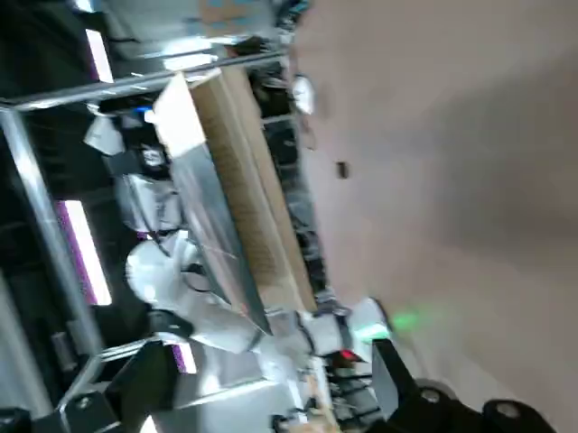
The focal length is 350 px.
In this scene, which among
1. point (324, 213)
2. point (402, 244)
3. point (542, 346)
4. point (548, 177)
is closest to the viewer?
point (548, 177)

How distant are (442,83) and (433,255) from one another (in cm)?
32.8

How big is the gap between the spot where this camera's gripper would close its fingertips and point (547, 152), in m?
0.412

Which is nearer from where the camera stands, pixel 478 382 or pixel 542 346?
pixel 542 346

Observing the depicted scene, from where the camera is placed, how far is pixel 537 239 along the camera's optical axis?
440 mm

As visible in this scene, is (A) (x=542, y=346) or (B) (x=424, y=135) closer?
(A) (x=542, y=346)

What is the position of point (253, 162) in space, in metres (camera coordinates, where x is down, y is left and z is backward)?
(-0.039, 0.026, -0.249)

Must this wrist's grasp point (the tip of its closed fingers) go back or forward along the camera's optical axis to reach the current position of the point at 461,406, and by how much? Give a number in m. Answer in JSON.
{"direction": "back", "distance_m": 0.056}

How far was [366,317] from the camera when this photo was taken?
1055 mm

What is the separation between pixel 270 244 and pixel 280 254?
1.1 cm

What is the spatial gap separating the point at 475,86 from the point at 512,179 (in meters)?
0.141

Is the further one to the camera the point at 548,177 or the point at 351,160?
the point at 351,160

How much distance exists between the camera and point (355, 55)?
2.772ft

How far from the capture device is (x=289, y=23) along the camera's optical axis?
126.3 centimetres

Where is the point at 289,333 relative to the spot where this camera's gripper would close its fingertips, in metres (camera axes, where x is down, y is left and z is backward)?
(0.273, -0.007, -0.837)

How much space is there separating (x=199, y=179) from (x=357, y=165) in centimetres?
74.3

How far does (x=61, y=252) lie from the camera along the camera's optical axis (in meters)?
1.575

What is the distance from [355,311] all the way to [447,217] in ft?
1.825

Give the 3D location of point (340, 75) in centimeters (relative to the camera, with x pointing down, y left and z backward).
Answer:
(-39.7, -14.1, -96.6)

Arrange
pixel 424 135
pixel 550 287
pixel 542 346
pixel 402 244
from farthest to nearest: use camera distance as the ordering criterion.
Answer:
pixel 402 244 → pixel 424 135 → pixel 542 346 → pixel 550 287

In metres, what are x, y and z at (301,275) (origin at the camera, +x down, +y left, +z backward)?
(0.044, -0.008, -0.266)

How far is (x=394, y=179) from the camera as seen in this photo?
0.797m

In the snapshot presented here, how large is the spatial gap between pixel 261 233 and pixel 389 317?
867mm

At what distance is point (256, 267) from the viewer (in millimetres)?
293

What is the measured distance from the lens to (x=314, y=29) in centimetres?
108.7

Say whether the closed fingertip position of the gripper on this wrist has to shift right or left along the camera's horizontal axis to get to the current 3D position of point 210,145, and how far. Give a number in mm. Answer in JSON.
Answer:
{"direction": "left", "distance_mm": 55}

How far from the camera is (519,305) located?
49.5 centimetres
